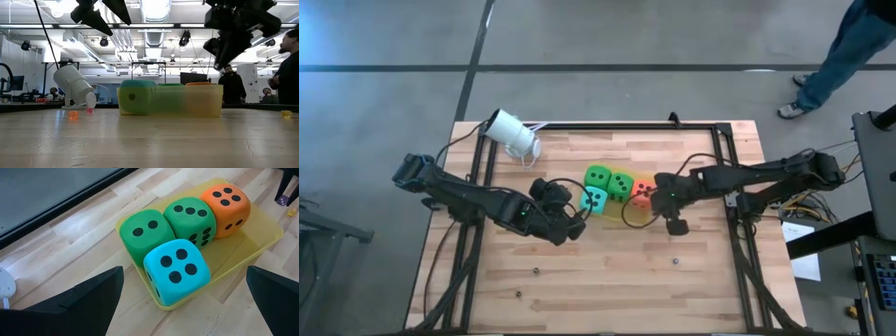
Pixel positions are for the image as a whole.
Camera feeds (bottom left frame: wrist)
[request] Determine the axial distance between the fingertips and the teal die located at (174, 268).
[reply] Roughly 11 centimeters
